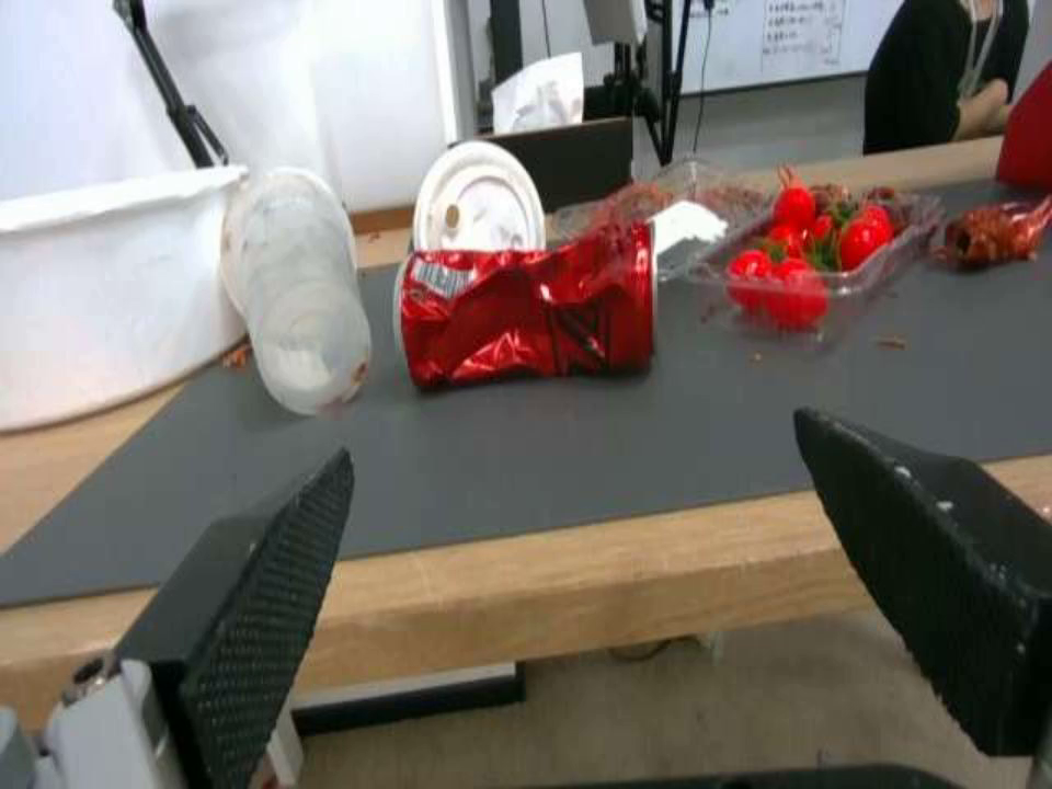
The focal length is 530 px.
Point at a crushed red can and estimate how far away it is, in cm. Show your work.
Position in the image: (568, 310)
Opposite edges: (395, 318), (655, 296)
Size in the image = √((655 - 395)² + (318 - 296)²) = 261 px
Real size ≈ 12.9 cm
Depth = focal length × real size / size in the image = 530 × 12.9 / 261 = 26.2 cm
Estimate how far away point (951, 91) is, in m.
1.627
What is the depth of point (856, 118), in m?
2.708
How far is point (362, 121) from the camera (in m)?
0.705
